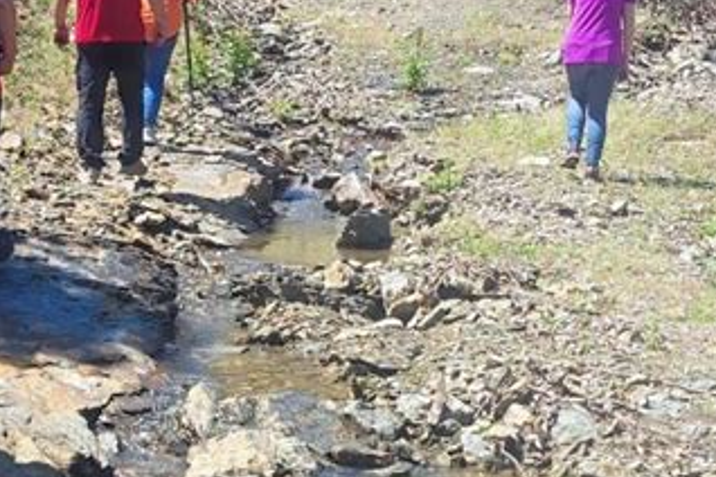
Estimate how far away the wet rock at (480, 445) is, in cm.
581.8
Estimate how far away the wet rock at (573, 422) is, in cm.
588.7
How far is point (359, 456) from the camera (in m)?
5.80
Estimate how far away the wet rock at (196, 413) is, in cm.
612.5
